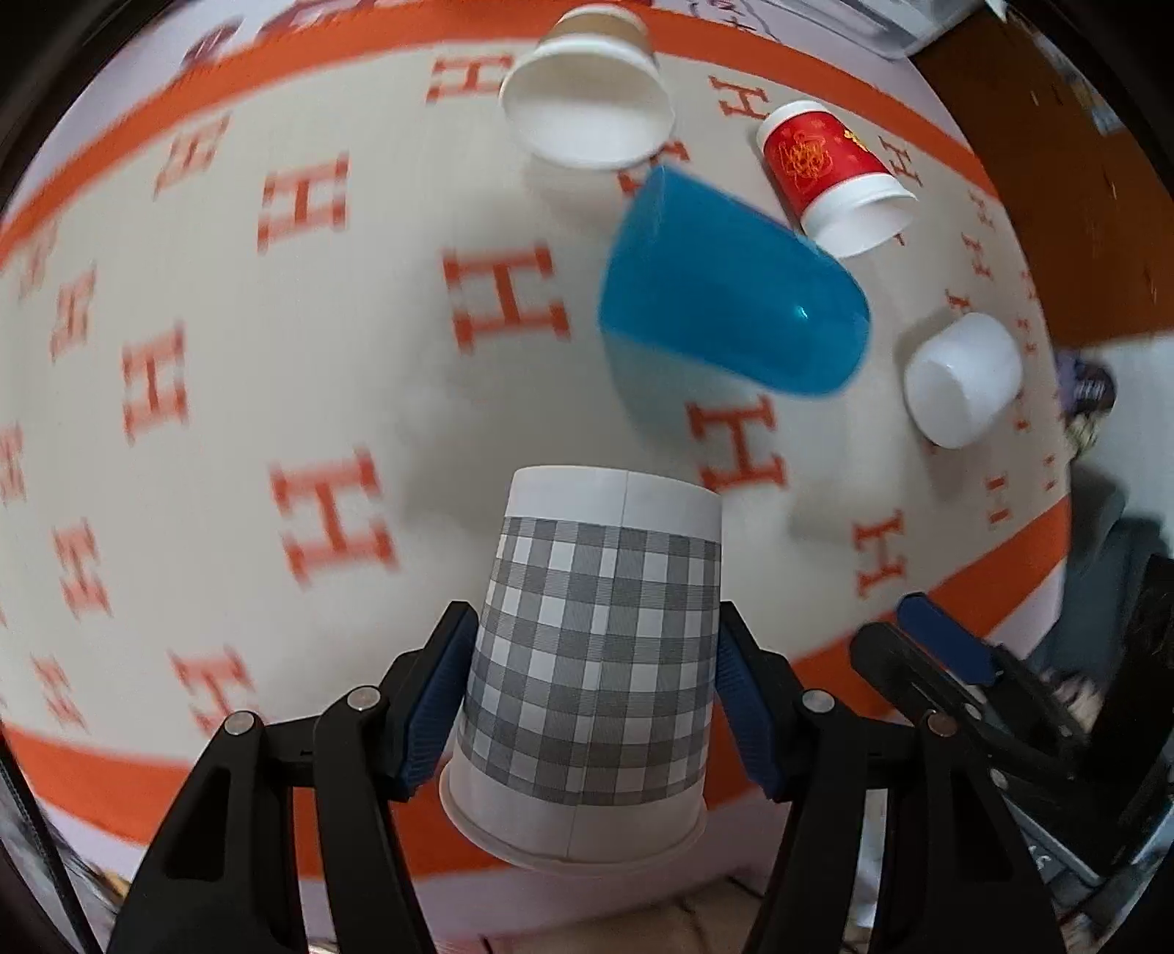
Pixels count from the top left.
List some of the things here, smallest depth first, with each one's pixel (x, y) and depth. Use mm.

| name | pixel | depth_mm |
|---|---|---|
| blue plastic cup | [694, 271] | 121 |
| red paper cup | [843, 197] | 150 |

